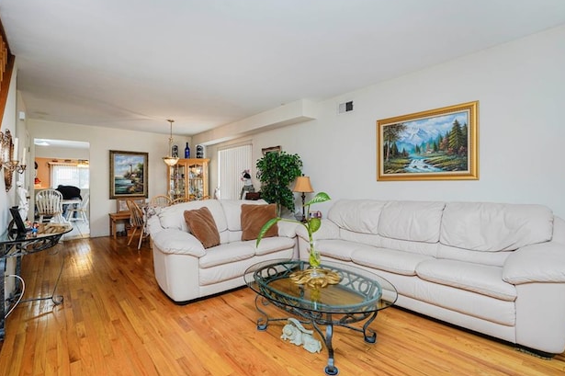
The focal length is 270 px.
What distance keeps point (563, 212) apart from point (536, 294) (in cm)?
106

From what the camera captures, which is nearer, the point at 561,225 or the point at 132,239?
the point at 561,225

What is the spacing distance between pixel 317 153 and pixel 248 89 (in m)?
1.47

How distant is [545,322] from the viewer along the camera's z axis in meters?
1.84

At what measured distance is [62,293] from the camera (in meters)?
2.97

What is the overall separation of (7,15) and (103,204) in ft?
16.0

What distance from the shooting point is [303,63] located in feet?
9.94

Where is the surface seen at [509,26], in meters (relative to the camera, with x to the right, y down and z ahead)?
(1.95, -1.39, 2.36)

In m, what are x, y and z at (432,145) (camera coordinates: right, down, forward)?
(1.74, -0.49, 3.20)

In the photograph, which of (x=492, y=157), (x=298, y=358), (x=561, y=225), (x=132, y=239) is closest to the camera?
(x=298, y=358)

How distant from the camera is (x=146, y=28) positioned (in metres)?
2.28

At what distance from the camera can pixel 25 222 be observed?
262 centimetres

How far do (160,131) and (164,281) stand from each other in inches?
192

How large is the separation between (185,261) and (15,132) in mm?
2442

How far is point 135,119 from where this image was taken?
17.8 feet

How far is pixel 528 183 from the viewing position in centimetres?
258

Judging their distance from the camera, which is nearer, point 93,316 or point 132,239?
point 93,316

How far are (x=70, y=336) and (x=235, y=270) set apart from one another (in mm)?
1451

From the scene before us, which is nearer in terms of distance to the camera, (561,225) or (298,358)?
(298,358)

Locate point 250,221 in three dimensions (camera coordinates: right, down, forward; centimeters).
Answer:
(-43, 43, 363)

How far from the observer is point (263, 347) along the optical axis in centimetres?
199

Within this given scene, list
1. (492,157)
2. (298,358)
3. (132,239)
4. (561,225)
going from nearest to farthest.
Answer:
1. (298,358)
2. (561,225)
3. (492,157)
4. (132,239)

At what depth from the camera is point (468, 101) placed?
9.53ft
